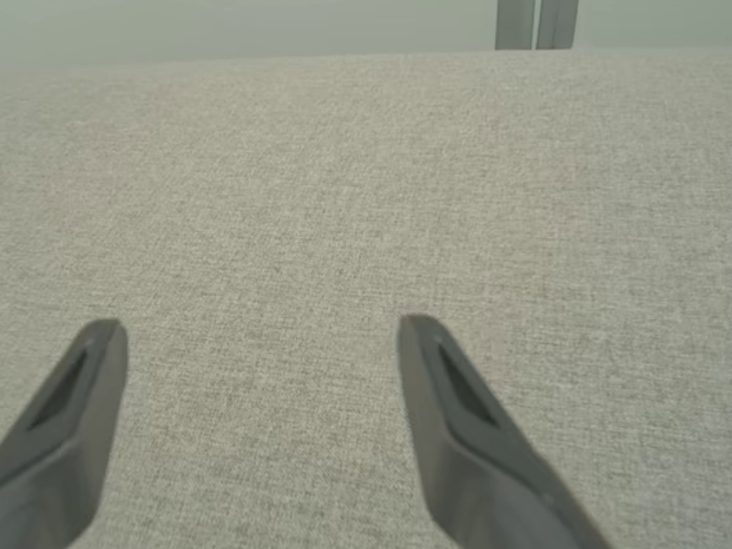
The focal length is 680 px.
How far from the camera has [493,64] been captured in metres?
0.416

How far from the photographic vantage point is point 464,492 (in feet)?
0.277

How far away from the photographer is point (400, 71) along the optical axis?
0.416 m

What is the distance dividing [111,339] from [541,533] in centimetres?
6.1

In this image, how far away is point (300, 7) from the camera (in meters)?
0.737

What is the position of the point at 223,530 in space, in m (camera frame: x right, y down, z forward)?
(-0.040, 0.073, 0.190)

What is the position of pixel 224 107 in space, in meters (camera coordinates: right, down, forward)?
(-0.082, -0.098, 0.391)

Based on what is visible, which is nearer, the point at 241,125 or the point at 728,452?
the point at 728,452

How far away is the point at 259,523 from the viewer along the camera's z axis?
0.191 metres

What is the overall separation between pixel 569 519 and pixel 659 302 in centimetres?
18.5

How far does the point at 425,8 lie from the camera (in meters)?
0.725

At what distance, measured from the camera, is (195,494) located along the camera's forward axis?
19.8 centimetres

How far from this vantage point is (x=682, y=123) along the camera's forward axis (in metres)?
0.335

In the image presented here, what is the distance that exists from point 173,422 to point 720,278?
0.622ft

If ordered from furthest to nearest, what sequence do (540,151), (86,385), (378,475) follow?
1. (540,151)
2. (378,475)
3. (86,385)

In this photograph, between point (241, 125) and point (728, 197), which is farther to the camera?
point (241, 125)

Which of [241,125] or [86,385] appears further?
[241,125]

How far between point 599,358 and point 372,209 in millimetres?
110

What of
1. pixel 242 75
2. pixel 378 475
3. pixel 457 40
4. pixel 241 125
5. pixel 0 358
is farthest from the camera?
pixel 457 40

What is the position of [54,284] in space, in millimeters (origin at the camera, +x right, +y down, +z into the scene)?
(-131, 4, 271)

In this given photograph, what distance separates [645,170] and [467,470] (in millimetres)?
250

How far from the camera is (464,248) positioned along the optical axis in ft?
0.888

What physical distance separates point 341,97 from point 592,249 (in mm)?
179
